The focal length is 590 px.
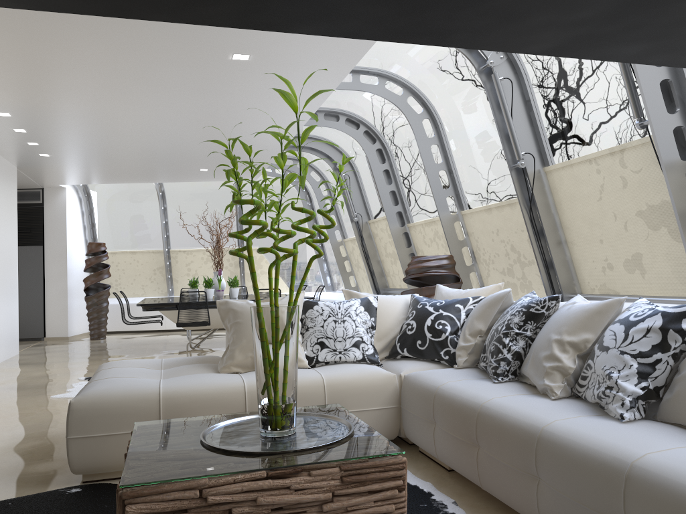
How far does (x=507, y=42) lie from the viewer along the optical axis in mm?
276

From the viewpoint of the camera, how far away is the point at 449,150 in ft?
21.4

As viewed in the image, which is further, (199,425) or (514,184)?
(514,184)

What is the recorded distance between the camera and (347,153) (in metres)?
9.31

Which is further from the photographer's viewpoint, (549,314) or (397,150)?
(397,150)

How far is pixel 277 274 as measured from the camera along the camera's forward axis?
2.34 metres

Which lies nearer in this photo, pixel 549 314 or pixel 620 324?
pixel 620 324

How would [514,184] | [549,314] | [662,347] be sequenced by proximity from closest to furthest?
[662,347] → [549,314] → [514,184]

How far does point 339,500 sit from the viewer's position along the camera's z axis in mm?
2030

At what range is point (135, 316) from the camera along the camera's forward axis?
12.3 m

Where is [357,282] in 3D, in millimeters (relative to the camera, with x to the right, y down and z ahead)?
(267, 466, 11018)

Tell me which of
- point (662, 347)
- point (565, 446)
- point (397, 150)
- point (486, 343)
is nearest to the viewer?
point (565, 446)

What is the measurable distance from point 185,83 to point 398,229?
357cm

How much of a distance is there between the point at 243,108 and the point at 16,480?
4.33 m

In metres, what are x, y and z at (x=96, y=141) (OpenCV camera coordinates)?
(-3.21, -1.50, 7.73)

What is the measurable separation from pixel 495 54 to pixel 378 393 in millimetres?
3062

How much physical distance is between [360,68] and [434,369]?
12.7ft

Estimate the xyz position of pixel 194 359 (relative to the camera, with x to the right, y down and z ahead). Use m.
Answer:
(-1.07, 0.73, 4.27)

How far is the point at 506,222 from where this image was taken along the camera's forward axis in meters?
5.79

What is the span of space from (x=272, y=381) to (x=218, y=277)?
7715 mm

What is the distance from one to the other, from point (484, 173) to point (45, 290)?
8.94 metres

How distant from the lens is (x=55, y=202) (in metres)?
11.3

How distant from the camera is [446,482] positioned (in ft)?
9.83
